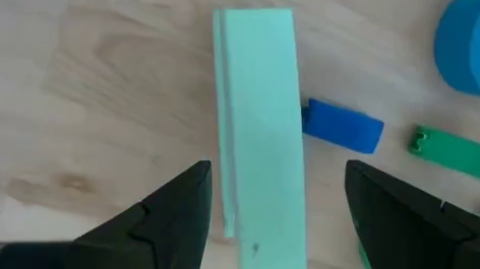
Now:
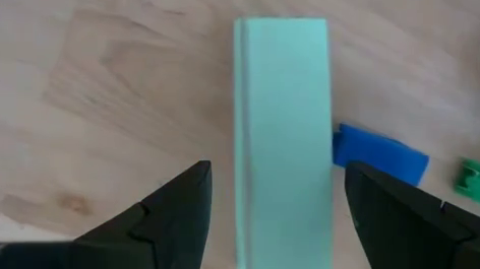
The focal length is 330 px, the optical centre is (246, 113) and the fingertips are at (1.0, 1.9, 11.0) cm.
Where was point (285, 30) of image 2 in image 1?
[257, 21]
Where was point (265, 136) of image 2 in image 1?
[246, 117]
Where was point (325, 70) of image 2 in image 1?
[293, 51]
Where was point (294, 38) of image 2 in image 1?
[265, 27]
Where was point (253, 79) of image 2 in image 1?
[233, 63]
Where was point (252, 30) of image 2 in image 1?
[230, 22]
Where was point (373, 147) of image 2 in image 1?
[337, 117]
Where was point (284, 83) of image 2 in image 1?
[259, 65]
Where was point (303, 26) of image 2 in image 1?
[273, 16]
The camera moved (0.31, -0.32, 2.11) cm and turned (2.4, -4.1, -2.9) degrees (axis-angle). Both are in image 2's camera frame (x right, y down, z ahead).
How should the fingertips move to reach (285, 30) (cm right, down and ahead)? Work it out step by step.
Match in image 1: (257, 21)
Lens distortion: small
Corrected for the turn = (257, 21) rotated by (-2.4, 4.1, 2.9) degrees = (285, 37)
Parallax in y = 37 - 30 = 7 px, too small to triangulate
Depth ≈ 11.2 cm
Right of the camera = (x - centre x) × depth / focal length = (285 - 246) × 11.2 / 330 = 1.3 cm
Down from the camera = (y - centre y) × depth / focal length = (30 - 113) × 11.2 / 330 = -2.8 cm
Offset = (right, down, depth) - fingertips = (1.3, -2.8, 11.2) - (1.0, 1.9, 11.0) = (0.3, -4.7, 0.2) cm
Would closing now pinch that exact spot? no
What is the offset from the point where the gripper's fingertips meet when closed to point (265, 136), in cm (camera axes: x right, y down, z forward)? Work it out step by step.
Match in image 1: (246, 117)
Lens distortion: small
Corrected for the turn = (246, 117) rotated by (-2.4, 4.1, 2.9) degrees = (269, 131)
Parallax in y = 131 - 136 = -5 px, too small to triangulate
Depth ≈ 11.1 cm
Right of the camera = (x - centre x) × depth / focal length = (265 - 246) × 11.1 / 330 = 0.6 cm
Down from the camera = (y - centre y) × depth / focal length = (136 - 113) × 11.1 / 330 = 0.8 cm
Offset = (right, down, depth) - fingertips = (0.6, 0.8, 11.1) - (1.0, 1.9, 11.0) = (-0.4, -1.1, 0.1) cm
Would closing now pinch that exact spot? maybe
